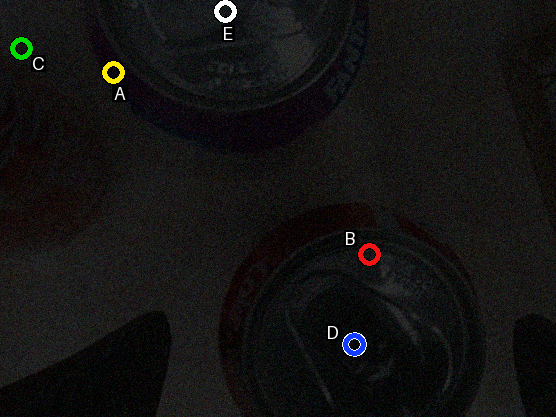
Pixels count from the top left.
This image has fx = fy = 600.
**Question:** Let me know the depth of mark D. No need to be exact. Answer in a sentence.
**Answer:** The range from the camera to mark D is 13 cm.

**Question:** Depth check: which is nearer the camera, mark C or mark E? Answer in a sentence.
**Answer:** Comparing mark C and mark E, the smaller distance from the camera belongs to mark E.

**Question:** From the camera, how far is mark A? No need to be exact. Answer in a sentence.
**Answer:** The range from the camera to mark A is 13 cm.

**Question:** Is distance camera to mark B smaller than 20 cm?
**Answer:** Yes.

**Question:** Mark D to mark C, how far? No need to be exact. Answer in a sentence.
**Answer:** Between mark D and mark C, the distance is 18 cm.

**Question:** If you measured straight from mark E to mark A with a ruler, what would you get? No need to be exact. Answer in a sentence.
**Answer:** The estimated distance from mark A to mark E is 3 cm.

